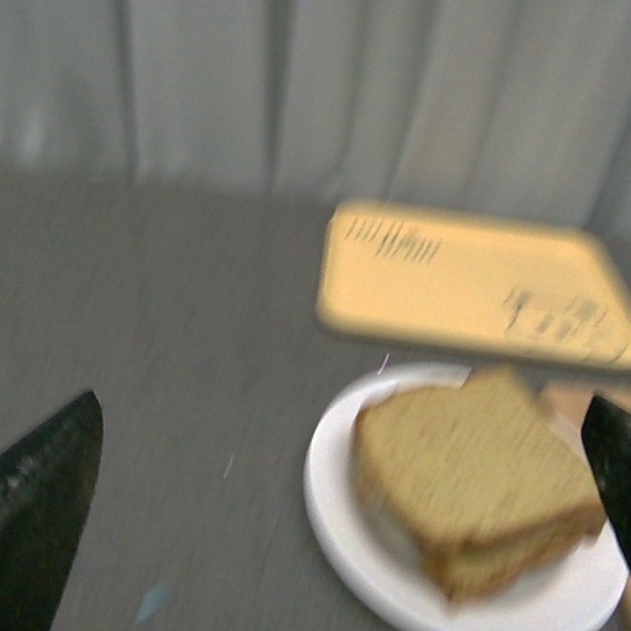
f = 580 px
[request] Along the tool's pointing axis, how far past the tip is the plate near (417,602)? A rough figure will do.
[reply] About 11 centimeters
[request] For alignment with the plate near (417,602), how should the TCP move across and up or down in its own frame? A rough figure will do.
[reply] 6 centimeters right, 24 centimeters down
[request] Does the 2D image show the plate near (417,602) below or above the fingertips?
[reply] Below
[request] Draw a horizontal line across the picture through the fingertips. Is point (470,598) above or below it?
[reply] Below
